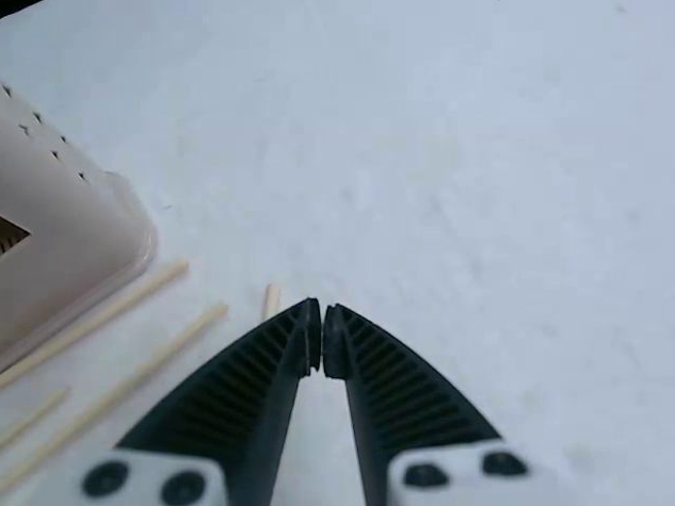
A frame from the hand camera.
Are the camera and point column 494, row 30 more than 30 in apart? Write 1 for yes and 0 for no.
0

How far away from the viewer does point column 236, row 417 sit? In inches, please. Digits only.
3.6

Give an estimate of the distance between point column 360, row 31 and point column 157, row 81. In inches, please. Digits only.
5.3

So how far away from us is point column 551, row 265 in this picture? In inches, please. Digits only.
8.3

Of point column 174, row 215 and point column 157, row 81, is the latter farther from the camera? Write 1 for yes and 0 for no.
1

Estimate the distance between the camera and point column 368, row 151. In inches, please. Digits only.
10.0

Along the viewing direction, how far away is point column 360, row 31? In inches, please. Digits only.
11.5

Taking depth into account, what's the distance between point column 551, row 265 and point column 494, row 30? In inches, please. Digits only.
5.6

